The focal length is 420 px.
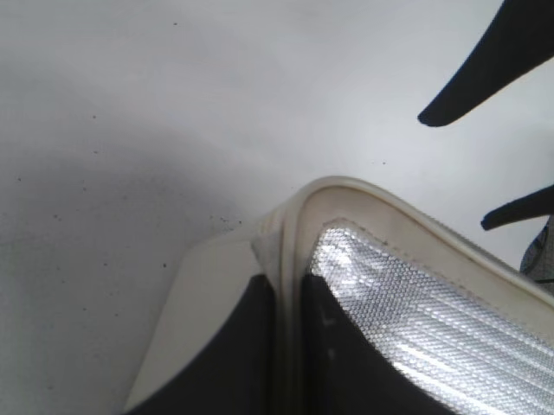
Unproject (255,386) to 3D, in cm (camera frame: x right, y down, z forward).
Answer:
(-0.3, 3.1, 7.0)

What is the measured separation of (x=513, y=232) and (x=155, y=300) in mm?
267

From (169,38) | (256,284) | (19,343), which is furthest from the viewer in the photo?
(169,38)

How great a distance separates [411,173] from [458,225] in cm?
5.2

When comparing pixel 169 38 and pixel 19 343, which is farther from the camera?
pixel 169 38

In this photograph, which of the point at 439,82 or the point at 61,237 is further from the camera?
the point at 439,82

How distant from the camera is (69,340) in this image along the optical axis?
213 mm

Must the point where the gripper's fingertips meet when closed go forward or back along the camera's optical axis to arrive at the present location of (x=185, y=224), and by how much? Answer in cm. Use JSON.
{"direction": "forward", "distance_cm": 12.5}

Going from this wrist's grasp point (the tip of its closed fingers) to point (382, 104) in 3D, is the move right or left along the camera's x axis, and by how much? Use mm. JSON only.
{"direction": "right", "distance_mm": 74}

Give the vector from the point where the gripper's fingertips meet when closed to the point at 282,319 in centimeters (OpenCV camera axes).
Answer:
(-0.1, 0.0, -1.4)

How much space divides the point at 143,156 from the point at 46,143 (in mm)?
49

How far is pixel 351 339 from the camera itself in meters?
0.085

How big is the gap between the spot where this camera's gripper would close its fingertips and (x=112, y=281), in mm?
139

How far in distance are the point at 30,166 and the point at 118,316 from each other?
0.090 meters

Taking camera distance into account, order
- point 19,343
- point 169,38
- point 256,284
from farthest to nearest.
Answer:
point 169,38, point 19,343, point 256,284

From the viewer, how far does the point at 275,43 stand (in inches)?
11.40

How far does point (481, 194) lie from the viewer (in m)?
0.326

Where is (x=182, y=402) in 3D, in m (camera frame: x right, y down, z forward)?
(-0.014, 0.031, 0.064)

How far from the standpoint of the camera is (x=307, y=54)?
29.7 centimetres

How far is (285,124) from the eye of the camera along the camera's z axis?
0.919 feet

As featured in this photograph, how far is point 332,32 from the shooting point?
0.307 m

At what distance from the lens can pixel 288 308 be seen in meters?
0.108

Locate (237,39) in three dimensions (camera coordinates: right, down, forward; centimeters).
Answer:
(-2.6, -10.1, 28.0)

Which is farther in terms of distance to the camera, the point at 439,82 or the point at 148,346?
the point at 439,82

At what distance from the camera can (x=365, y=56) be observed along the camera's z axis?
1.027 ft

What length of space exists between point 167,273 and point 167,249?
1.3cm

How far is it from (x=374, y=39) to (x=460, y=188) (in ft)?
0.422
